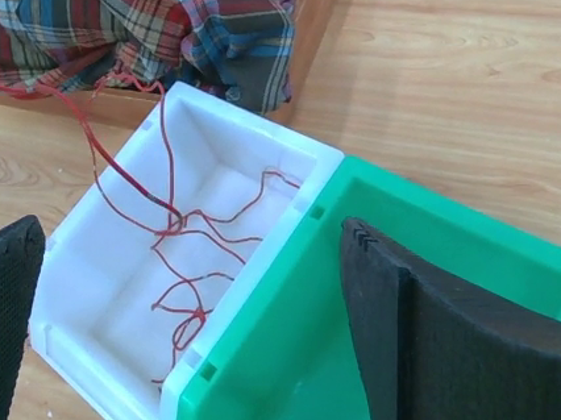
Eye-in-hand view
### How far away does the white bin located at <242, 128> sit from the point where this was shot? I need it in cm.
31.9 cm

### How far is the green bin located at <466, 242> beyond where the jaws currently end, along the gripper axis? I need it in cm.
5.4 cm

### Is the white bin located at <242, 128> within 5 cm of the gripper's line of approach?
No

### Would you say the green bin located at <466, 242> is left or right of the gripper?
Right

